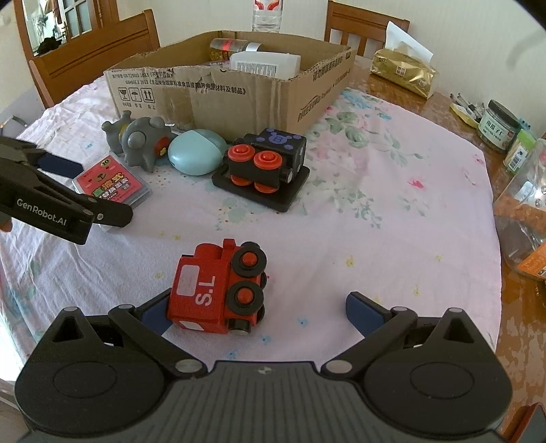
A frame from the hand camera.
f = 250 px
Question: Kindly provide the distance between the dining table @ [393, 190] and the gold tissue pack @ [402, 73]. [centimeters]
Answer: 35.0cm.

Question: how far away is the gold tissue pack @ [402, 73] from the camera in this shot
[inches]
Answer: 14.5in.

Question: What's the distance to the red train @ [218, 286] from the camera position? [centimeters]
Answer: 12.2cm.

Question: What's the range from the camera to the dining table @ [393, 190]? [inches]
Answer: 8.3in.

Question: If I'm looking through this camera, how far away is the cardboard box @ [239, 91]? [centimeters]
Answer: 18.3cm.

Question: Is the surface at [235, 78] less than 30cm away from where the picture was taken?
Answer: Yes.

